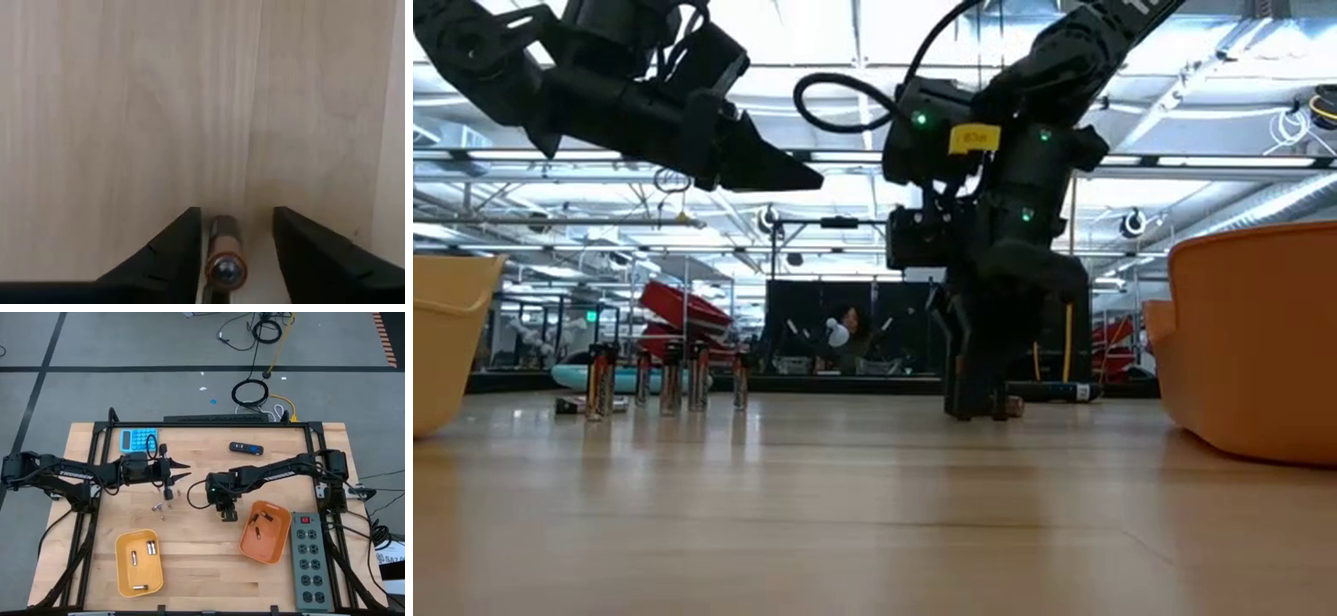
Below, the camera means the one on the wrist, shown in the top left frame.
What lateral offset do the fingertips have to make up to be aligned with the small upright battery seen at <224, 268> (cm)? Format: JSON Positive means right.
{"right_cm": -0.6}
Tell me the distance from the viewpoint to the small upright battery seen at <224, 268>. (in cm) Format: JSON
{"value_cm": 7.7}
